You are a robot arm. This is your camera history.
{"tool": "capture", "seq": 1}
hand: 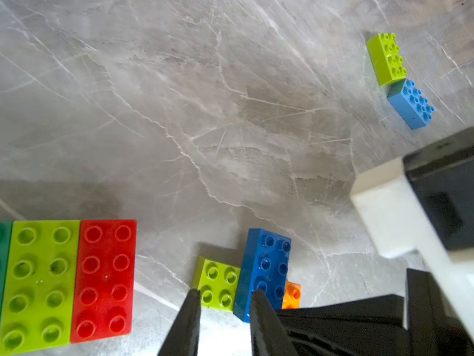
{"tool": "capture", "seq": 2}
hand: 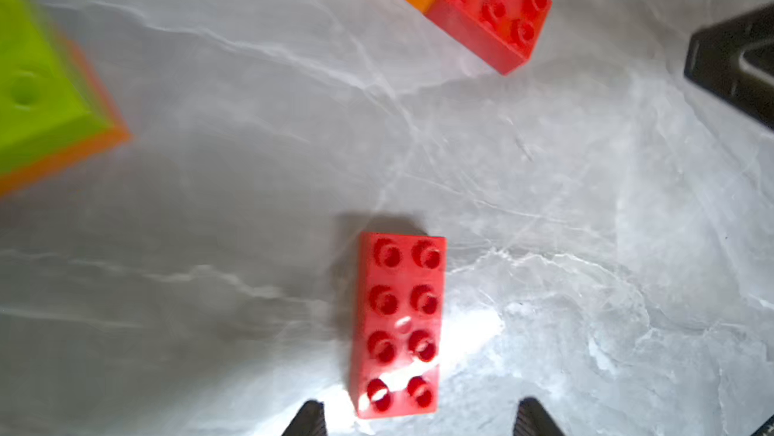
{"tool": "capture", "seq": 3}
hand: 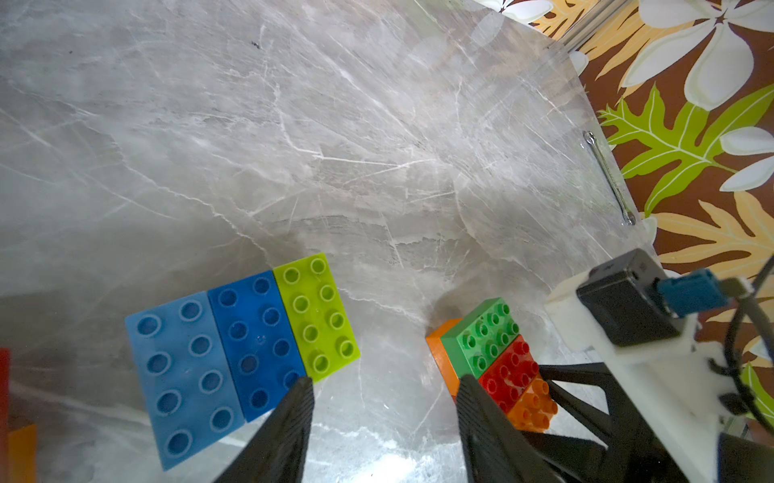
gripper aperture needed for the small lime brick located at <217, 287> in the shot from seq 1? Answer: About 0.036 m.
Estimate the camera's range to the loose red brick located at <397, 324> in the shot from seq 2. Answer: 0.149 m or so.
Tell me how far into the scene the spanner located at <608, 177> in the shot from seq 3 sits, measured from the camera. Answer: Looks like 0.500 m.
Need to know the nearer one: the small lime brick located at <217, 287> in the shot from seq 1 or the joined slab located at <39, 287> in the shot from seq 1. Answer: The joined slab.
